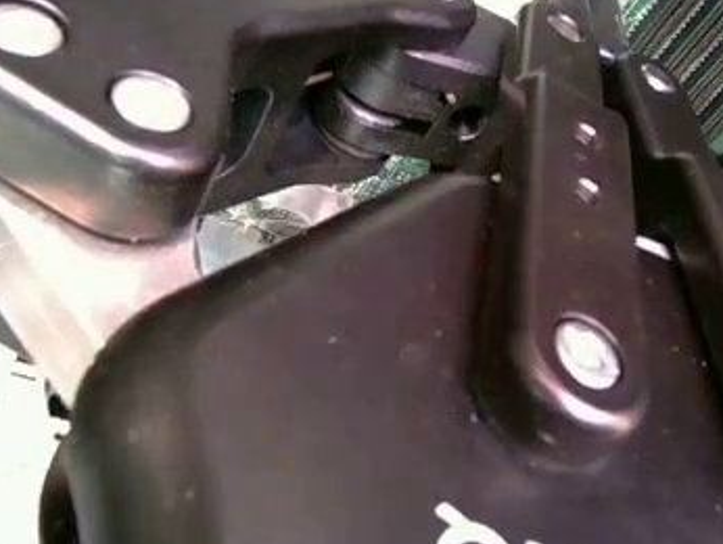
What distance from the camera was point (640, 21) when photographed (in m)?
0.185

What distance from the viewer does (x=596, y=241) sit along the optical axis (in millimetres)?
74

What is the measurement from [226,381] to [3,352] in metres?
0.231

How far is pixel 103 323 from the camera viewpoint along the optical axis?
2.73 inches

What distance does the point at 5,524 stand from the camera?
0.236 metres

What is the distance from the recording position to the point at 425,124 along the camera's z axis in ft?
0.359

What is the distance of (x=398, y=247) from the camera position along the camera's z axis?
0.237 ft

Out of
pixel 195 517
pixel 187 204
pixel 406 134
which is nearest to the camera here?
pixel 195 517

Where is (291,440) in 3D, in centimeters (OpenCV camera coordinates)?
(-0.4, 1.1, 5.5)

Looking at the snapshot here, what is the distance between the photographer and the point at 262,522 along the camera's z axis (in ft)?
0.167

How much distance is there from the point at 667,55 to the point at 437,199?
136mm

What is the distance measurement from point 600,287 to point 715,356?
1.7 centimetres

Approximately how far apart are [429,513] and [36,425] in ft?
0.732

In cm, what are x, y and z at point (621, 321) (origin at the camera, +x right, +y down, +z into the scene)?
(2.1, 0.4, 6.7)

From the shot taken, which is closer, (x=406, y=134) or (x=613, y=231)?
(x=613, y=231)

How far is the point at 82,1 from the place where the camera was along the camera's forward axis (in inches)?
3.02

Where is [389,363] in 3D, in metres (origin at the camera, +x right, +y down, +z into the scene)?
(0.002, 0.007, 0.063)

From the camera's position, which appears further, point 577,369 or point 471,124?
point 471,124

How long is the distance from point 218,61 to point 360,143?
0.103ft

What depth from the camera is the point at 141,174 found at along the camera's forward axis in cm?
6.8

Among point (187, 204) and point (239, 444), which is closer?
point (239, 444)

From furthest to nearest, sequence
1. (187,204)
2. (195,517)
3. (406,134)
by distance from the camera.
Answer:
(406,134) > (187,204) > (195,517)
